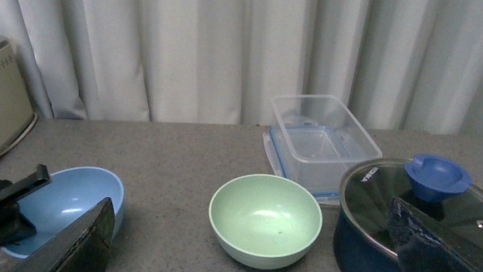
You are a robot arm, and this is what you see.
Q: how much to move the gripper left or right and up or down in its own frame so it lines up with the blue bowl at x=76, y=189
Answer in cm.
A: left 19.2 centimeters; down 20.8 centimeters
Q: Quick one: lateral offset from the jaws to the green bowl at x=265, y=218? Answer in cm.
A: right 5.5 centimeters
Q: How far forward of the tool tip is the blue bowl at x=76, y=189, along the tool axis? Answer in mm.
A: 255 millimeters
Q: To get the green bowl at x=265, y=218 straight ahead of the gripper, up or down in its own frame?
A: down
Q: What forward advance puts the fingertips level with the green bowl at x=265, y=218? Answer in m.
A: 0.249 meters
